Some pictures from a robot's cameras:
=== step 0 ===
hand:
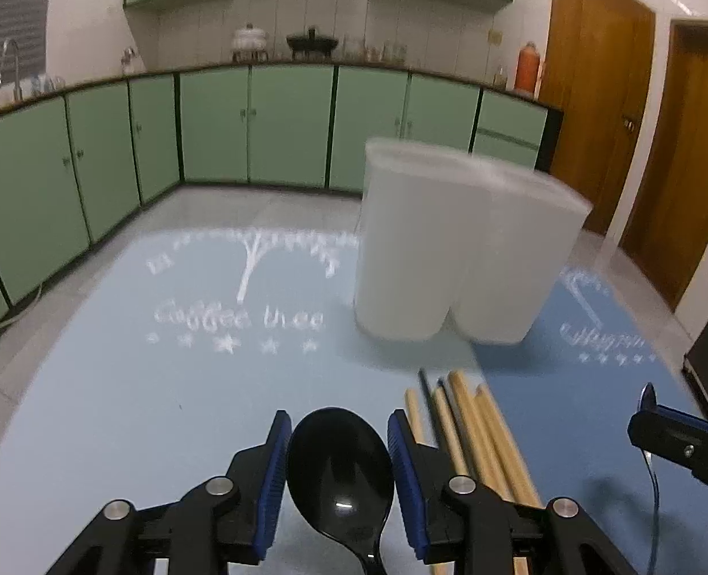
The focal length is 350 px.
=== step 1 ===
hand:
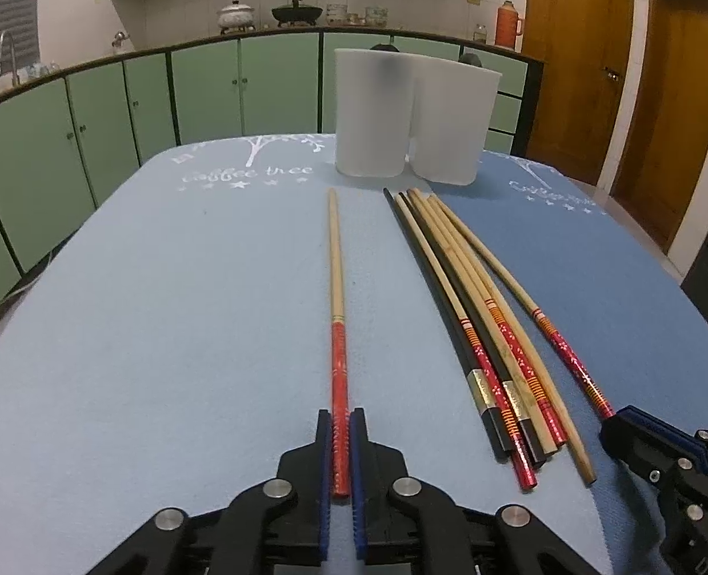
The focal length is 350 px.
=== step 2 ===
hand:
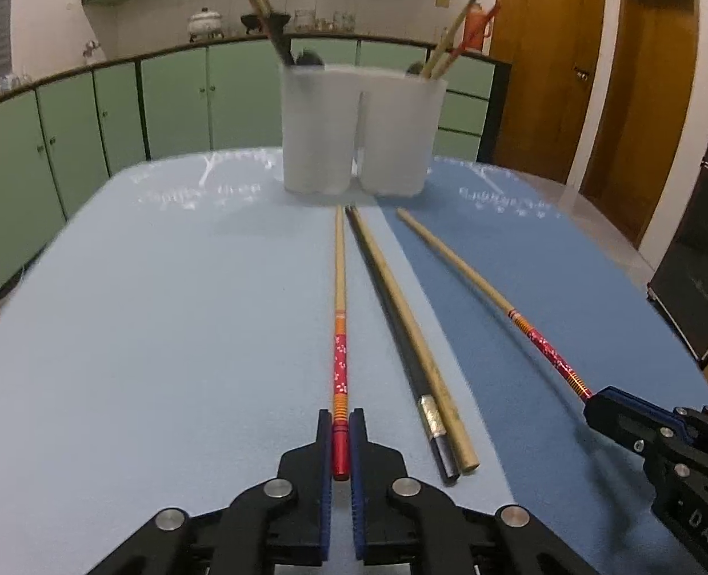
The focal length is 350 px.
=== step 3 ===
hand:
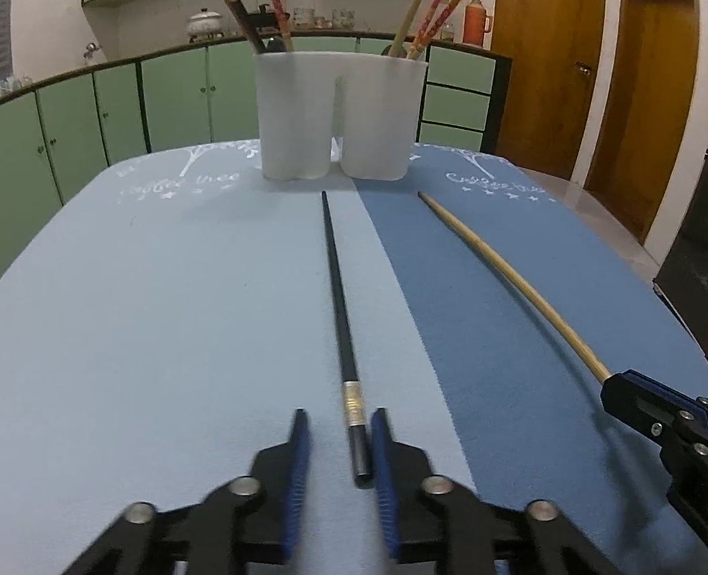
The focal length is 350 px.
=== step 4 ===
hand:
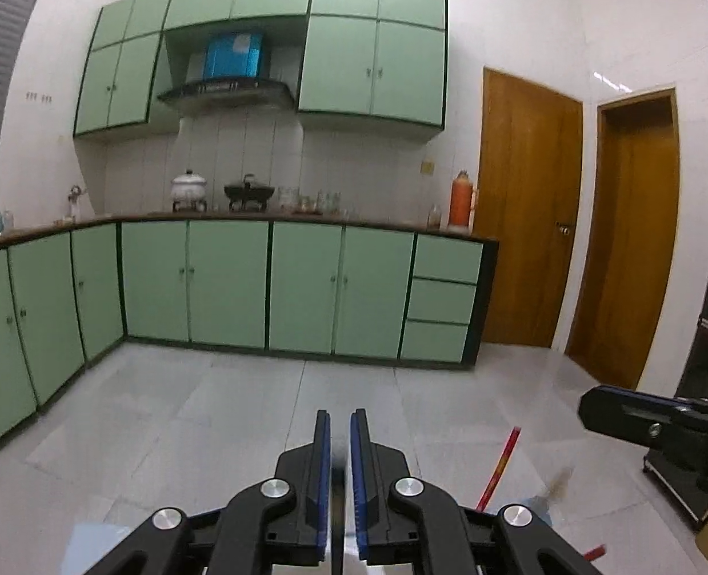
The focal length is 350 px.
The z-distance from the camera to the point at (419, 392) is 1674mm.
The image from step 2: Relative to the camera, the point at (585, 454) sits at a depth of 132mm.
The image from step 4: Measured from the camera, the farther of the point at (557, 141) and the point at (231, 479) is the point at (557, 141).
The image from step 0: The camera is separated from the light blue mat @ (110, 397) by 171mm.
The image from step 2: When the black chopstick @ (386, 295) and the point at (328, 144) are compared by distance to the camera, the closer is the black chopstick @ (386, 295).
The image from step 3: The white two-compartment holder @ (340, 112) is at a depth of 293mm.
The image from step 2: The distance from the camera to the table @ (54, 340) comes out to 158mm.
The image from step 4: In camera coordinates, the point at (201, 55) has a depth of 1935mm.
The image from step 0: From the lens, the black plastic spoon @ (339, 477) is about 100mm away.
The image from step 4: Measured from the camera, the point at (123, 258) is 1735mm away.
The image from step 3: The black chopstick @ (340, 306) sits 172mm from the camera.
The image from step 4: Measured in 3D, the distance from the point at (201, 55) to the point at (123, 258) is 1534mm.
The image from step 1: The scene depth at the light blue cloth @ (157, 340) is 152mm.
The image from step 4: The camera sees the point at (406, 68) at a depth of 1637mm.
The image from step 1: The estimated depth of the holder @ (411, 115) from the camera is 291mm.
